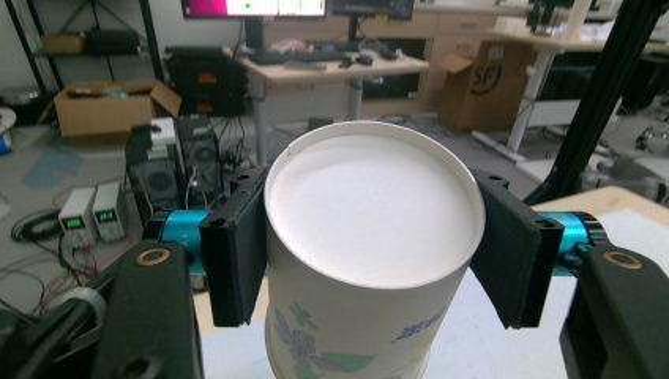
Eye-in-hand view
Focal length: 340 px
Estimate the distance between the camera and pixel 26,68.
Somewhere near 228 cm.
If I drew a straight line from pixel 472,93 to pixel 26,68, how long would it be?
It comes to 307 cm.
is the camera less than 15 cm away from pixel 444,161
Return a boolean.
True
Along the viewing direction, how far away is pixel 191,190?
That's 150 cm.
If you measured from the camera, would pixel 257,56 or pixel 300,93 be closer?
I'd say pixel 257,56.
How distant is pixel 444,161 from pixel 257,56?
approx 148 cm
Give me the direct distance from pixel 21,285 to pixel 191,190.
Around 65 cm, point to point.
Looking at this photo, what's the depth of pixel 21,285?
That's 118 cm.
